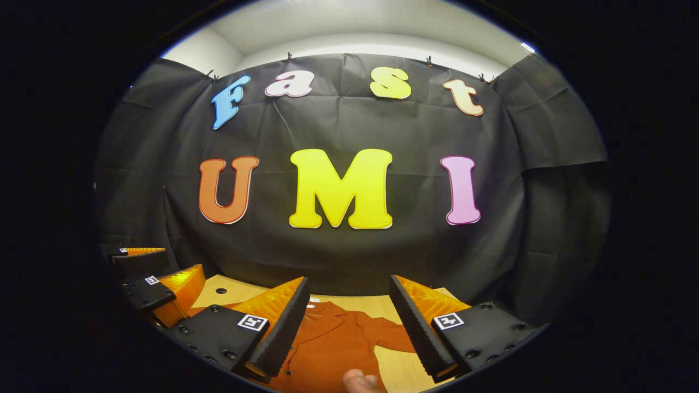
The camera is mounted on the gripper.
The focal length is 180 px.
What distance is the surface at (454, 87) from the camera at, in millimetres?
Around 704 millimetres

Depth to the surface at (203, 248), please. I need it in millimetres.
Around 622 millimetres

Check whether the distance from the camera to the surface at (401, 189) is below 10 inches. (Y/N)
N

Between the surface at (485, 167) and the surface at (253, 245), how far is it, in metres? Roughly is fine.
Around 1.14 metres

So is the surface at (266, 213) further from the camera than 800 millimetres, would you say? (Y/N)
N

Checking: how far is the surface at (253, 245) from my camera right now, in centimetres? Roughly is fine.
Around 63 centimetres

